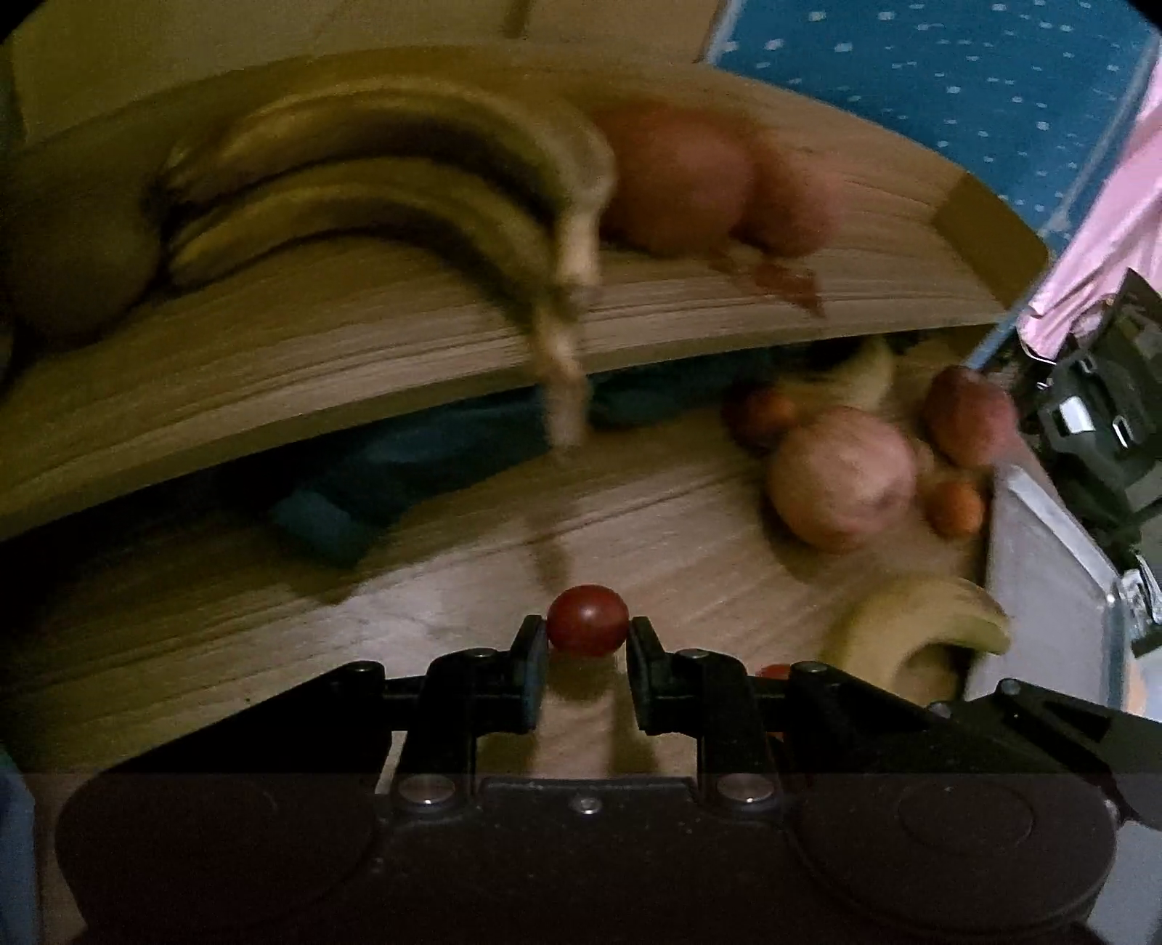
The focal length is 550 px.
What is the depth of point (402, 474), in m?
0.16
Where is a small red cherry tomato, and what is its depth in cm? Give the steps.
Location: (587, 620)
Endpoints: (583, 657), (591, 584)
Span in the image = sqrt((591 - 583)^2 + (657 - 584)^2) = 73 px
True span: about 2.1 cm
Depth = focal length * true span / span in the image = 550 * 2.1 / 73 = 15.8 cm
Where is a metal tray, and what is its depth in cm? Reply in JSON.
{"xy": [1046, 582], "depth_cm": 27.1}
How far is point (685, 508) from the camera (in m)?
0.23
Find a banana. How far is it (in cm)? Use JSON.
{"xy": [916, 633], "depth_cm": 18.9}
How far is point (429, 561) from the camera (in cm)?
18.8
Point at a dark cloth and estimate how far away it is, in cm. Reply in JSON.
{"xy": [349, 509], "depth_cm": 15.7}
